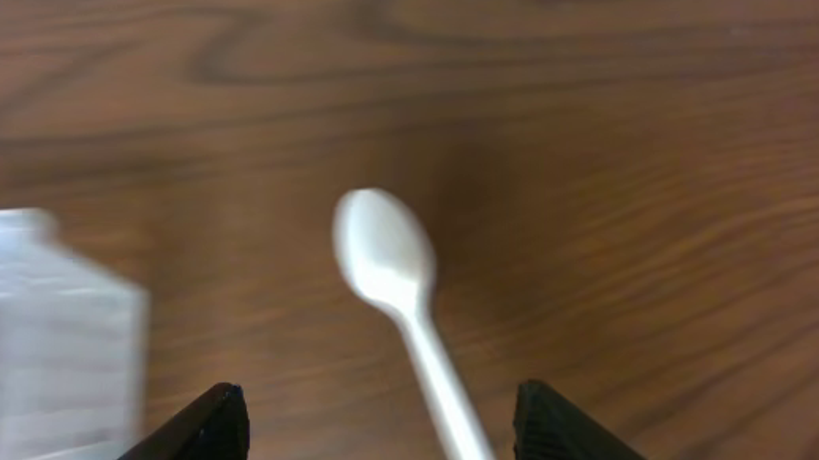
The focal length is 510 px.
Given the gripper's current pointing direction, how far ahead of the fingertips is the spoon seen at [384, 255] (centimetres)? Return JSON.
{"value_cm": 14.3}
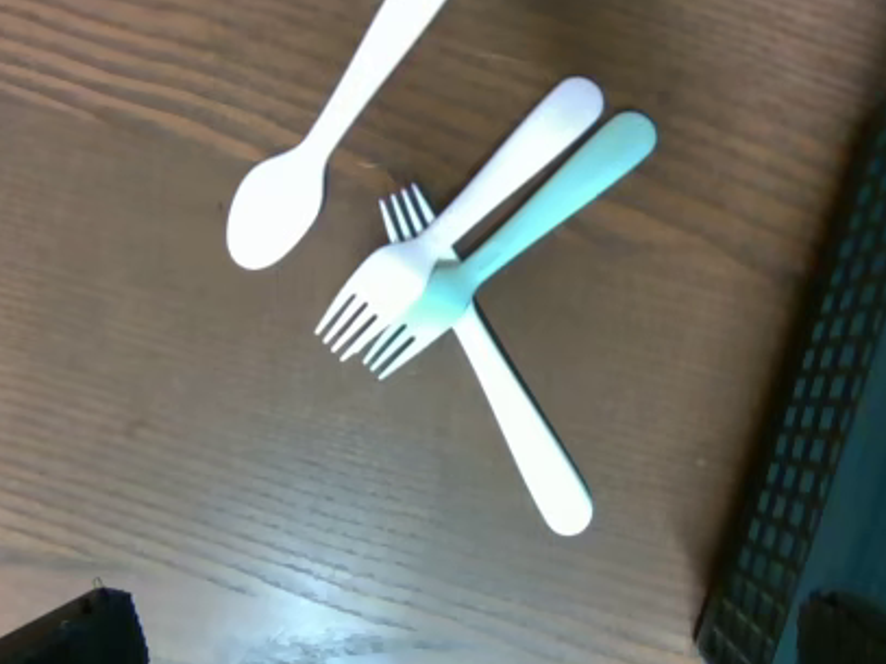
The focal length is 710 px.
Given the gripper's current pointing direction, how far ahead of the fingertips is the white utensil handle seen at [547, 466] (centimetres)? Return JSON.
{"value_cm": 18.7}
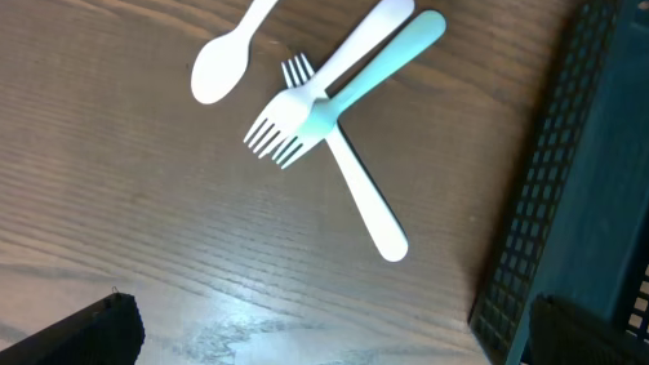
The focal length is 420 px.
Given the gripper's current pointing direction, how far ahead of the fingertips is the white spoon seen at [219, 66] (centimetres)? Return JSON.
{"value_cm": 22.6}
